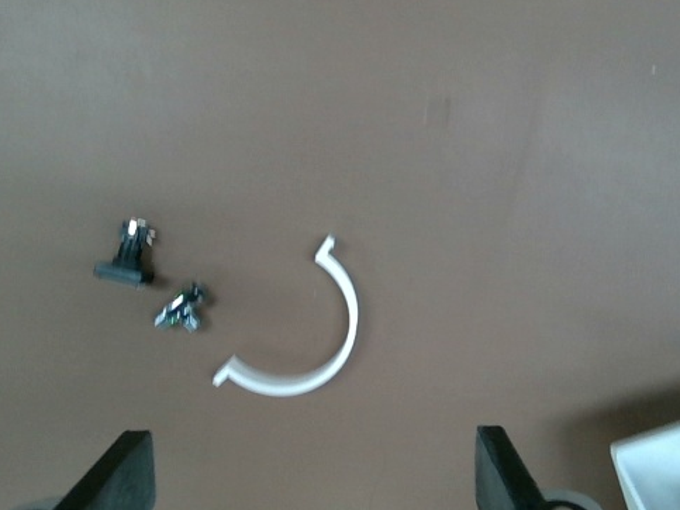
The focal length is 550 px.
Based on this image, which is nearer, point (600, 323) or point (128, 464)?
point (128, 464)

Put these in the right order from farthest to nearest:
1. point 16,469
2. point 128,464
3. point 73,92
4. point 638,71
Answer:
point 16,469, point 73,92, point 638,71, point 128,464

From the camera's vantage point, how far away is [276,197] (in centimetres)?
55.9

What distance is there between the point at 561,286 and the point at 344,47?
1.073 ft

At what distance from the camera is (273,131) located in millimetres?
548

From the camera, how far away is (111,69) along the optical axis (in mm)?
547

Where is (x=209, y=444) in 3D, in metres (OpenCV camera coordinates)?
(-0.143, 0.207, 0.607)

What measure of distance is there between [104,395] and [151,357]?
0.229ft

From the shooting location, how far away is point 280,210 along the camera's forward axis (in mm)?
561

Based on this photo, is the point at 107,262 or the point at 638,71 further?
the point at 107,262

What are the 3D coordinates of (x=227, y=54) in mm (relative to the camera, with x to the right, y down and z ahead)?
(-112, -200, 538)

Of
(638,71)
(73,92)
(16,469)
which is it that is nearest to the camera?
(638,71)

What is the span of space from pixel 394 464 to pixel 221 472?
0.191 m

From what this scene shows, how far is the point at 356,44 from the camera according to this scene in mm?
529

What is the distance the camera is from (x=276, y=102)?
0.543 metres

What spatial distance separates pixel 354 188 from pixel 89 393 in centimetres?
36.6

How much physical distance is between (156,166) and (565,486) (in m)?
0.551

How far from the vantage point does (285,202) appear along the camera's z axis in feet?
1.834

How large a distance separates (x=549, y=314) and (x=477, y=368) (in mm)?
93

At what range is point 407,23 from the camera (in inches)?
20.59

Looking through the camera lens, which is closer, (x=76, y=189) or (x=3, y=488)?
(x=76, y=189)

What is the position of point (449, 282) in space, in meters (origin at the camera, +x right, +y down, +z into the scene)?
(0.114, 0.028, 0.563)

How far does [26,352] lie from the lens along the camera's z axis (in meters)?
0.602
